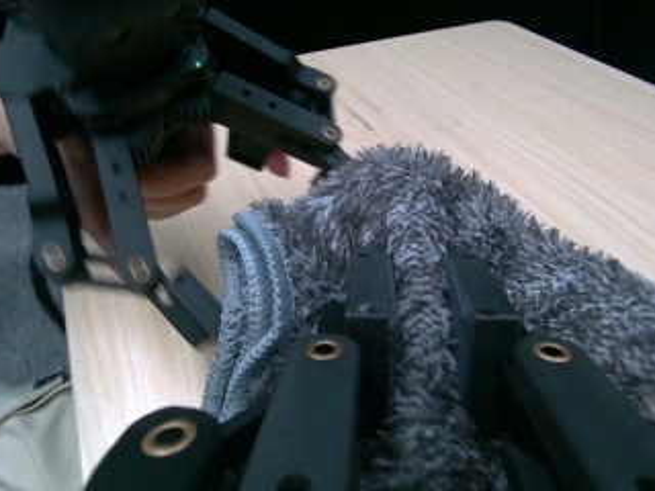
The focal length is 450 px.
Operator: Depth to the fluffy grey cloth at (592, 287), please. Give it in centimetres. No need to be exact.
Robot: ~9 centimetres
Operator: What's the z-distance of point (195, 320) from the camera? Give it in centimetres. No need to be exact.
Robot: ~14 centimetres
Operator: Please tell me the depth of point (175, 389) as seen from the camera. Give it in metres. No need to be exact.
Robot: ~0.23 metres
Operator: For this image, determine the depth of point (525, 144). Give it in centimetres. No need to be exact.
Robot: ~39 centimetres
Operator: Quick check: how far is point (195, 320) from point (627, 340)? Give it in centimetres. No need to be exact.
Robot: ~11 centimetres
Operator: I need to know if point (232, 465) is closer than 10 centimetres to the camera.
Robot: yes
